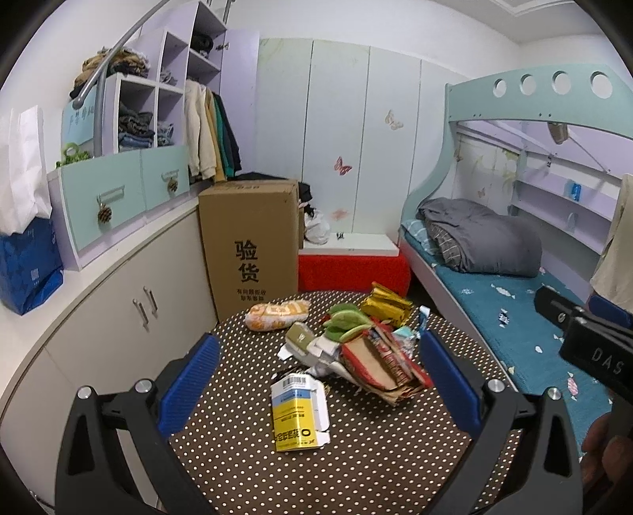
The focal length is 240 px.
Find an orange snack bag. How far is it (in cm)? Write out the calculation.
Position in the image: (277, 313)
Edges: (276, 303), (278, 329)
Size in pixels = √((278 − 276)² + (329 − 303)²) = 26 px
True size ≈ 4.7 cm
Depth = focal length × true size ÷ size in pixels = 240 × 4.7 ÷ 26 = 43.4 cm
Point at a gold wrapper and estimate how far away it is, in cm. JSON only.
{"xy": [386, 303], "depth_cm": 44.9}
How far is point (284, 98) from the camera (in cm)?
137.2
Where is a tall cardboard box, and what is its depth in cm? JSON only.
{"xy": [249, 241], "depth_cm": 108.2}
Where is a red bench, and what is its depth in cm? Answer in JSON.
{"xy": [352, 269], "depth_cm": 157.5}
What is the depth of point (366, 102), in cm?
139.9
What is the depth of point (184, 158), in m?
0.946
